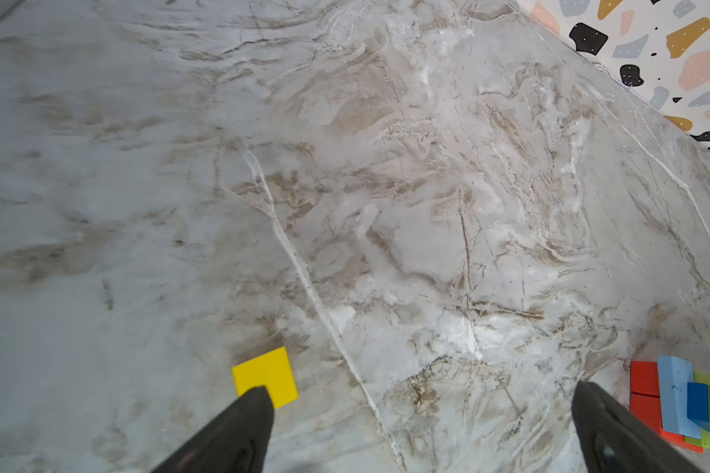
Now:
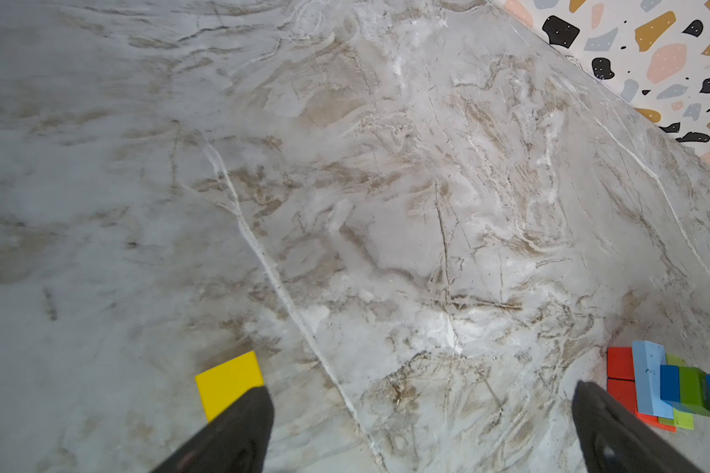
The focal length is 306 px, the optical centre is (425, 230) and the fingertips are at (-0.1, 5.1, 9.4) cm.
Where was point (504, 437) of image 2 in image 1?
[522, 445]
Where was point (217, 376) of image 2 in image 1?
[250, 369]
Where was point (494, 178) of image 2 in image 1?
[518, 186]
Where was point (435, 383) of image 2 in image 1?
[455, 388]
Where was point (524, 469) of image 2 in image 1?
out of view
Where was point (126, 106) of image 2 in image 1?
[176, 114]
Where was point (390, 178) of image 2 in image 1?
[415, 184]
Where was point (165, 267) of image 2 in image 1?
[207, 264]
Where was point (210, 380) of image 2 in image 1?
[245, 372]
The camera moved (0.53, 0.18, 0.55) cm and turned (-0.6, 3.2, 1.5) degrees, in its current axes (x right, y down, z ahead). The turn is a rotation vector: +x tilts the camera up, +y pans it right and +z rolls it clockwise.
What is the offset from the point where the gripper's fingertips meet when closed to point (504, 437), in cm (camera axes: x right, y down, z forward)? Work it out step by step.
Same point in image 1: (522, 445)
Lens distortion: small
With the camera's turn undone = (522, 445) rotated by (0.6, -3.2, -1.5) degrees = (508, 434)
Shift in x = 508 − 504 = 4 px, too small to triangulate
Depth by eye ≈ 25.1 cm
Right of the camera ≈ 6.5 cm
Down from the camera ≈ 15.8 cm
Offset = (right, down, depth) − fingertips = (6.5, 15.8, 25.1) − (-0.1, 5.1, 9.4) = (6.6, 10.7, 15.7) cm
Between the fingers? no
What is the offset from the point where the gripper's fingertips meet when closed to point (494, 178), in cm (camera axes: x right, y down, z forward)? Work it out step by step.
Same point in image 1: (518, 186)
Lens distortion: small
With the camera's turn undone = (518, 186) rotated by (0.6, -3.2, -1.5) degrees = (499, 181)
Shift in x = 499 − 494 = 5 px, too small to triangulate
Depth by eye ≈ 32.7 cm
Right of the camera ≈ 7.5 cm
Down from the camera ≈ -5.2 cm
Offset = (right, down, depth) − fingertips = (7.5, -5.2, 32.7) − (-0.1, 5.1, 9.4) = (7.6, -10.3, 23.3) cm
Between the fingers? no
